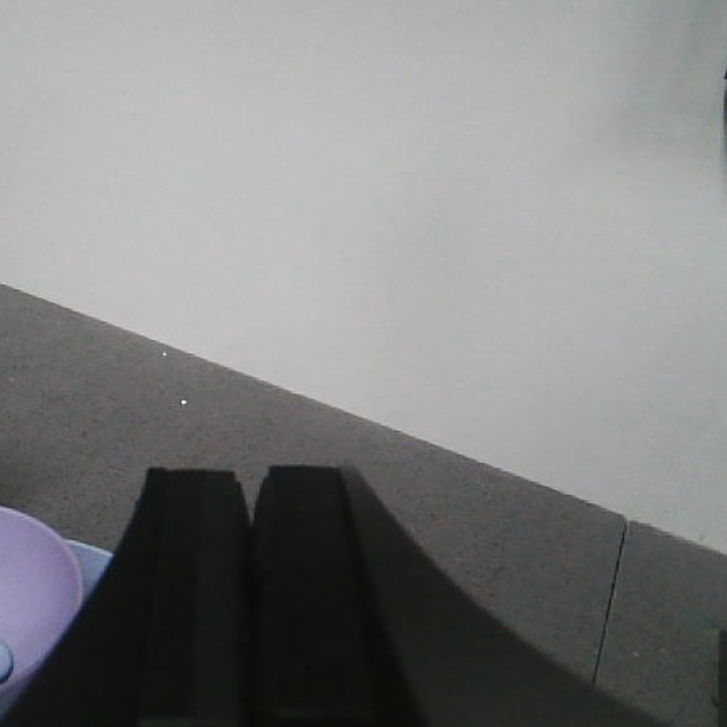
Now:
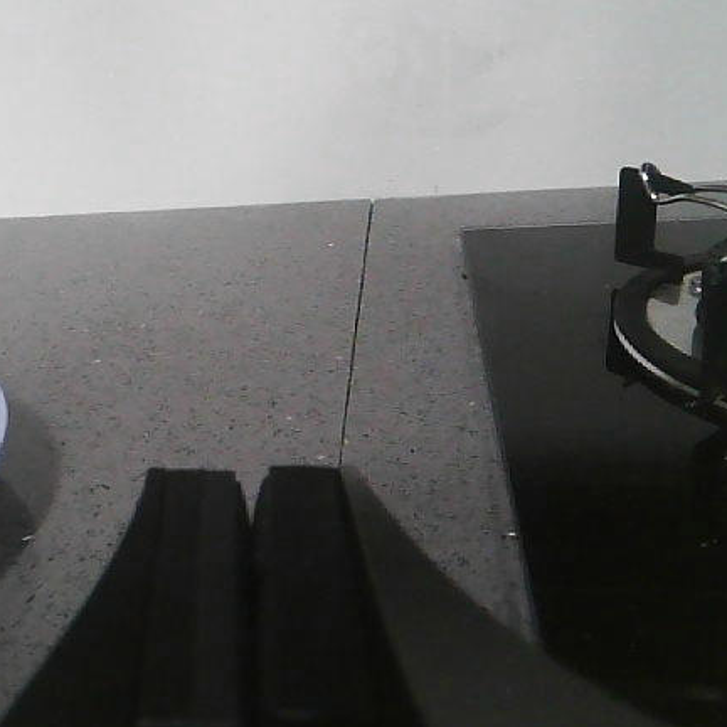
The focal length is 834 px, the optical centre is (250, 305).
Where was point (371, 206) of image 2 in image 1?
[625, 529]
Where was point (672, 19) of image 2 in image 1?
out of view
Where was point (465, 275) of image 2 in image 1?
[715, 700]
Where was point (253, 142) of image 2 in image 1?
[523, 416]
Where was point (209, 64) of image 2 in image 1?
[508, 333]
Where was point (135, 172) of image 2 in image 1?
[397, 394]
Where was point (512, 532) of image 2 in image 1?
out of view
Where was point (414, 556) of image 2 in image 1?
on the gripper
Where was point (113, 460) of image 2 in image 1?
out of view
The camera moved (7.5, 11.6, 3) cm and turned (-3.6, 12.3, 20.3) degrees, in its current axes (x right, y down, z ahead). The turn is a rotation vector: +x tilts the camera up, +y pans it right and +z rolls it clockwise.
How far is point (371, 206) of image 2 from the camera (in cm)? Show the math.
Match in image 1: (625, 529)
Lens distortion: small
Corrected for the turn = (625, 529) rotated by (3.6, -12.3, -20.3) degrees = (466, 359)
Parallax in y = 359 - 206 = 153 px
Pixels from centre = 359 - 305 = 54 px
Depth = (focal length · move down - pixels from centre · move ahead) / parallax = (834 · 11.6 - 54 · 3) / 153 = (9674.4 - 162) / 153 = 9512.4 / 153 = 62.2 cm
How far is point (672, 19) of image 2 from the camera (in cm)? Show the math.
Match in image 1: out of view, so can't triangulate
Depth by eye ≈ 55.2 cm
